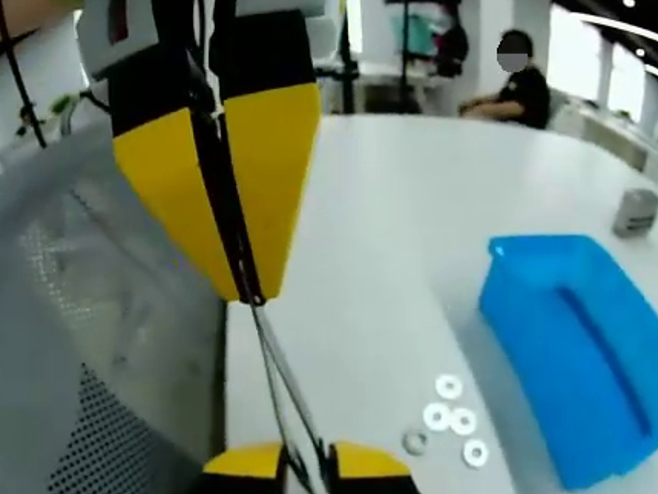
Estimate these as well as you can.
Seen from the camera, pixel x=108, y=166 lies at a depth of 17.7 centimetres.
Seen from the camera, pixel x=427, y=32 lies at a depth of 142.8 centimetres.
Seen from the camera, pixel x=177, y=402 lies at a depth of 16.9 centimetres.
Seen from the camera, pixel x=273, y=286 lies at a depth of 7.1 centimetres.
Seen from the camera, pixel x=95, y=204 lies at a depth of 16.5 centimetres.
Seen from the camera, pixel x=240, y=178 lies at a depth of 6.4 centimetres.
